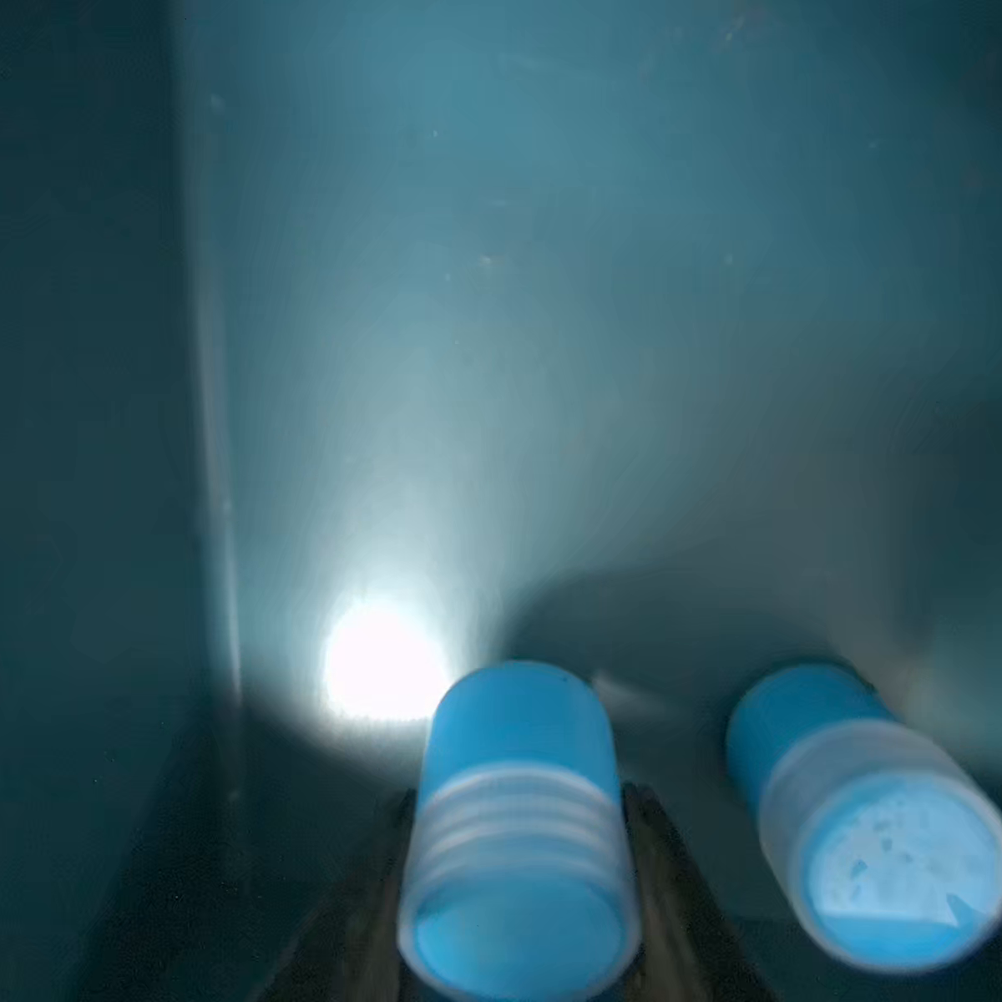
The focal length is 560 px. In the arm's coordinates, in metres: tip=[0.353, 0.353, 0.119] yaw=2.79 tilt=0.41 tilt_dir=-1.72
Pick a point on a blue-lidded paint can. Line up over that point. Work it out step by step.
Blue-lidded paint can: pixel (518, 903)
Going straight down, the gripper lands at: (524, 818)
Offset right in the image ≈ 0.001 m
Offset up in the image ≈ 0.004 m
Image right, in the arm's axes = (cos(yaw), sin(yaw)) = (cos(2.79), sin(2.79)) = (-0.939, 0.344)
Image up, in the arm's axes = (-sin(yaw), cos(yaw)) = (-0.344, -0.939)
Move = offset right × image right + offset up × image up = 0.001 × (-0.939, 0.344) + 0.004 × (-0.344, -0.939) = (-0.002, -0.003) m
New position = tip + move = (0.353, 0.353) + (-0.002, -0.003) = (0.351, 0.350) m
Length of the move = √((-0.002)² + (-0.003)²) = 0.004 m
Already lined up (within 0.02 m)? 0.004 < 0.02, so yes
